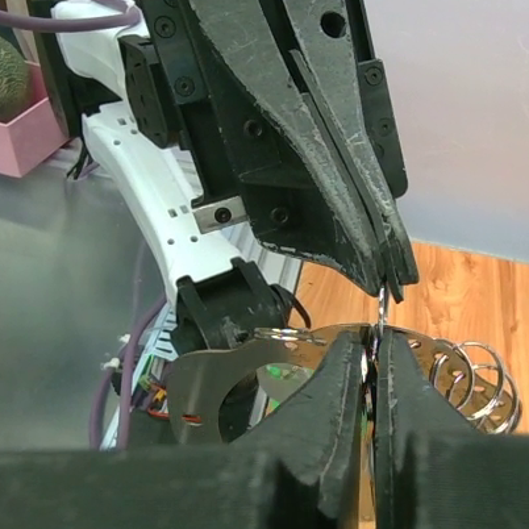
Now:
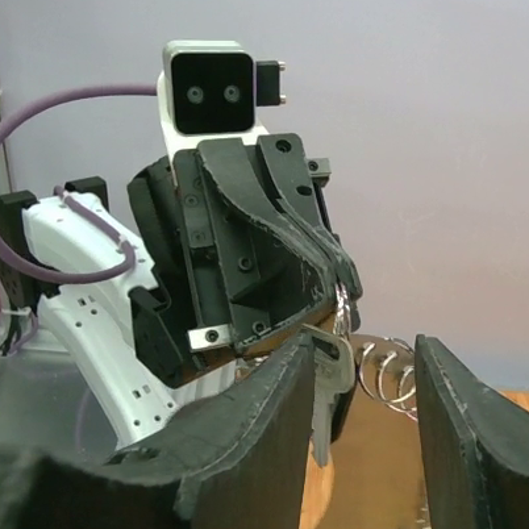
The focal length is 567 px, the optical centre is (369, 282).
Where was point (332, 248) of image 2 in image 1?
moved
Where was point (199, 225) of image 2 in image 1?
moved
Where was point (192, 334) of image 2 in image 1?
moved
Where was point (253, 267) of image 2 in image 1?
moved
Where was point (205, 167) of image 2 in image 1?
moved
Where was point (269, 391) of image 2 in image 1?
on the gripper
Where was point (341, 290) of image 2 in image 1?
moved
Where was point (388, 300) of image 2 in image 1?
[495, 156]
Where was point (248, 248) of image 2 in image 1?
moved
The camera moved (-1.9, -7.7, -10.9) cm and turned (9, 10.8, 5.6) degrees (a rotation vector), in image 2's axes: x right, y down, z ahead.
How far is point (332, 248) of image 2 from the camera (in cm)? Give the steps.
Match in image 1: it moved, so can't triangulate
Depth by eye: about 20.1 cm
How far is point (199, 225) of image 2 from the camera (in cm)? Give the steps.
Match in image 1: it moved, so can't triangulate
Depth by eye: about 25.7 cm
